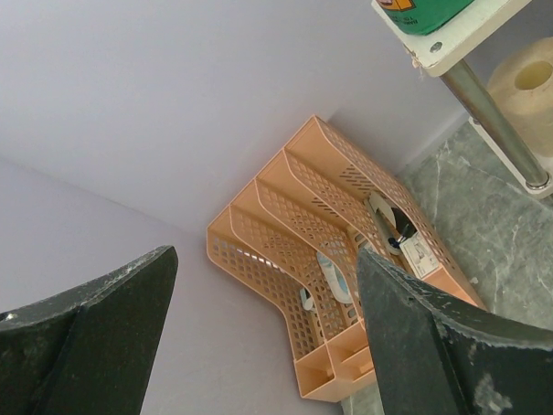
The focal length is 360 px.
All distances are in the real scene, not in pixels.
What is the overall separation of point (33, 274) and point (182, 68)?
35.9 centimetres

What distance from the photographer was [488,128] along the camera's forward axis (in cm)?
40.9

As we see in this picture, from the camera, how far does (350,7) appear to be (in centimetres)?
54.5

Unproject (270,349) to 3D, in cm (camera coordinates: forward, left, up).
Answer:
(65.8, 1.2, -26.3)

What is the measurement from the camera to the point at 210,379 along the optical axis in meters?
0.529

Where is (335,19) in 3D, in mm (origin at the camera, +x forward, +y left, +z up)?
(552, -92, 291)

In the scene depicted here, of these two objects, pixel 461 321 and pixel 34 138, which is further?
pixel 34 138

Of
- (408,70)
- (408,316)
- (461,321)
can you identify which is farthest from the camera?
(408,70)

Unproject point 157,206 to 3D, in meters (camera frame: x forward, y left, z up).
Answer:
(0.697, 0.231, 0.003)

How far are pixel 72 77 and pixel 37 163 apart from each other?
0.543ft

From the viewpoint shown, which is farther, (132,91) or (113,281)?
(132,91)

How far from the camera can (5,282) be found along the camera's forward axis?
437 mm

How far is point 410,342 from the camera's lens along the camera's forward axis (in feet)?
0.313

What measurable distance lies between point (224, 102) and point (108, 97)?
0.589 ft

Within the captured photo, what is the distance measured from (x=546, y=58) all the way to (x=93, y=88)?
0.621 m

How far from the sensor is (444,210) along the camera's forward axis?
0.655 metres

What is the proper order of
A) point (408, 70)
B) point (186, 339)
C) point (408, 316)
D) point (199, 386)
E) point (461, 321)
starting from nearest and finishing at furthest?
point (461, 321) → point (408, 316) → point (199, 386) → point (186, 339) → point (408, 70)

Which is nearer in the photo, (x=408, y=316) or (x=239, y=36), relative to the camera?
(x=408, y=316)

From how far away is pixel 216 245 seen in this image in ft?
2.373

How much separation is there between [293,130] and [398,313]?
1.912 feet

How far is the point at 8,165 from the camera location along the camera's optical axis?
1.855ft

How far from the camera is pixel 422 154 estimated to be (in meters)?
0.746

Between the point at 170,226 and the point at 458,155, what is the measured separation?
58.1cm
